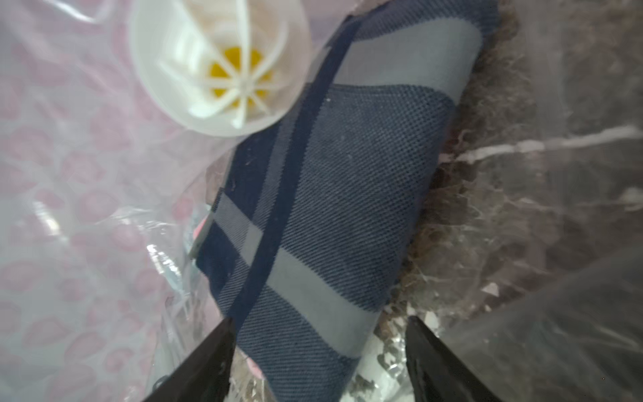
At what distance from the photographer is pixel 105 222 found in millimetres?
469

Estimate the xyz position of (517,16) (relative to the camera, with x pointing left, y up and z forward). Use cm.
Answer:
(-11.2, 9.7, 12.6)

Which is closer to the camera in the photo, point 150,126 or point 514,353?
point 514,353

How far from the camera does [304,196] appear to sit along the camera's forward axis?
15.3 cm

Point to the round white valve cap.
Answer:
(219, 66)

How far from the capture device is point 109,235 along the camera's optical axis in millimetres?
476

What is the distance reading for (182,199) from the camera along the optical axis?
21.47 inches

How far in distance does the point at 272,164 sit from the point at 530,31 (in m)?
0.176

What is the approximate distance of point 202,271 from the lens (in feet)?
0.799

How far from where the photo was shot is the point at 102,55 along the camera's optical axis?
0.411 meters

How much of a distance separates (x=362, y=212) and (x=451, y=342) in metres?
0.083

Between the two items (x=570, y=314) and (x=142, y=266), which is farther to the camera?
(x=142, y=266)

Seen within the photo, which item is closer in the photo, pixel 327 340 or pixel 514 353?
pixel 514 353

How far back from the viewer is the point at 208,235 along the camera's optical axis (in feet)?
0.828

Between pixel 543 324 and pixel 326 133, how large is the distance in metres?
0.142

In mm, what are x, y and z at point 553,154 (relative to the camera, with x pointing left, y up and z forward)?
(-112, 21, 107)

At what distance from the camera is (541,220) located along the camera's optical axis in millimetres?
107

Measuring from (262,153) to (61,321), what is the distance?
1.979 ft
